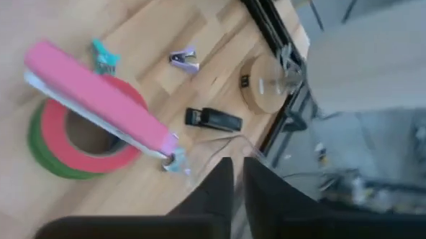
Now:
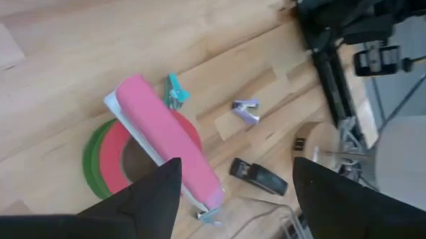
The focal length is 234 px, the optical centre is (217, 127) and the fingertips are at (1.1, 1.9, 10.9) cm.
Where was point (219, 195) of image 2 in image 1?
[173, 140]
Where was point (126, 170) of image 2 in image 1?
[75, 143]
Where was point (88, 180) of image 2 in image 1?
[42, 164]
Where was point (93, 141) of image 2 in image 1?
[33, 128]
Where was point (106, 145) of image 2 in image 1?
[45, 125]
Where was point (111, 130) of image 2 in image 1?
[45, 109]
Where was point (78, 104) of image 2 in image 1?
[0, 92]
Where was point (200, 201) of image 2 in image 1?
[154, 149]
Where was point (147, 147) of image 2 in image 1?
[88, 115]
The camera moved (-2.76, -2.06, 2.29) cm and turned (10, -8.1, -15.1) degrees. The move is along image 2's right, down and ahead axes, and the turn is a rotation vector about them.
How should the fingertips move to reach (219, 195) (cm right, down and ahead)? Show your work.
Match in image 1: (173, 140)
Lens distortion: small
Corrected for the turn = (173, 140) rotated by (-10, 8.1, 15.1) degrees = (198, 173)
Shift in y = 173 - 195 = -22 px
Pixels from centre = 173 - 127 = 46 px
Depth = (focal length · move down - pixels from centre · move ahead) / shift = (234 · (-2.06) - 46 · 2.29) / (-22) = (-482.04 - 105.34) / (-22) = -587.38 / (-22) = 26.7 cm
Right of the camera = (x - centre x) · depth / focal length = (219 - 217) · 26.7 / 234 = 0.2 cm
Down from the camera = (y - centre y) · depth / focal length = (195 - 127) · 26.7 / 234 = 7.8 cm
Offset = (right, down, depth) - fingertips = (0.2, 7.8, 26.7) - (1.1, 1.9, 10.9) = (-0.9, 5.9, 15.8) cm
Between the fingers? no
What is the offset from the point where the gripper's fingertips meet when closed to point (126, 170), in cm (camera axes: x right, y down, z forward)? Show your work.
Match in image 1: (75, 143)
Lens distortion: small
Corrected for the turn = (75, 143) rotated by (-10, 8.1, 15.1) degrees = (111, 150)
Shift in y = 150 - 170 = -20 px
Pixels from centre = 150 - 127 = 23 px
Depth = (focal length · move down - pixels from centre · move ahead) / shift = (234 · (-2.06) - 23 · 2.29) / (-20) = (-482.04 - 52.67) / (-20) = -534.71 / (-20) = 26.7 cm
Right of the camera = (x - centre x) · depth / focal length = (126 - 217) · 26.7 / 234 = -10.4 cm
Down from the camera = (y - centre y) · depth / focal length = (170 - 127) · 26.7 / 234 = 4.9 cm
Offset = (right, down, depth) - fingertips = (-10.4, 4.9, 26.7) - (1.1, 1.9, 10.9) = (-11.5, 3.0, 15.8) cm
Between the fingers? no
